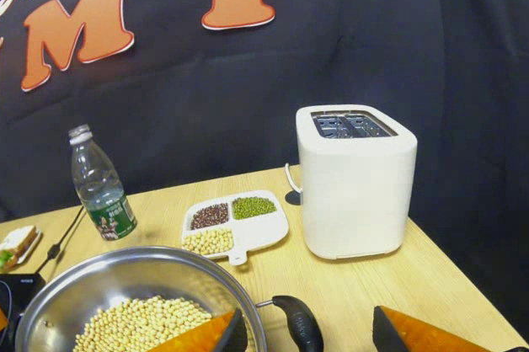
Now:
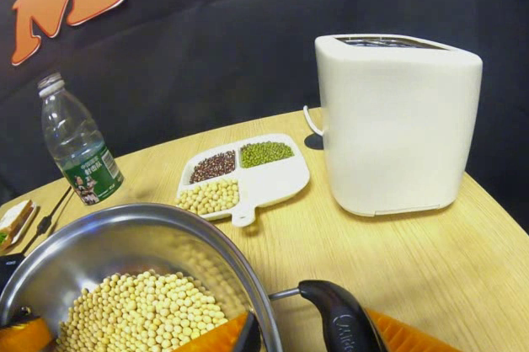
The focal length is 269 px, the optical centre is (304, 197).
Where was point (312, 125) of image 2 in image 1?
[291, 182]
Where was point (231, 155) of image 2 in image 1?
[224, 207]
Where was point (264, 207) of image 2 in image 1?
[253, 251]
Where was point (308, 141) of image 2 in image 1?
[288, 197]
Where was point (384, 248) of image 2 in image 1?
[344, 283]
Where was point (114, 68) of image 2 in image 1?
[121, 113]
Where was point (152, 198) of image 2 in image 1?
[160, 239]
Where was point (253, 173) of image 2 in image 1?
[243, 224]
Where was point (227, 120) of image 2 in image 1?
[220, 172]
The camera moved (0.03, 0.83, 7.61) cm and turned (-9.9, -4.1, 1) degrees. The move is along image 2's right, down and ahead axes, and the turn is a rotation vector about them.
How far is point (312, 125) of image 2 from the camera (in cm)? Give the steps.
In image 1: (291, 182)
Lens distortion: too large to triangulate
Depth by eye ≈ 38.8 cm
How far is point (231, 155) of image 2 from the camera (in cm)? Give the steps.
In image 1: (224, 207)
Lens distortion: too large to triangulate
Depth by eye ≈ 33.0 cm
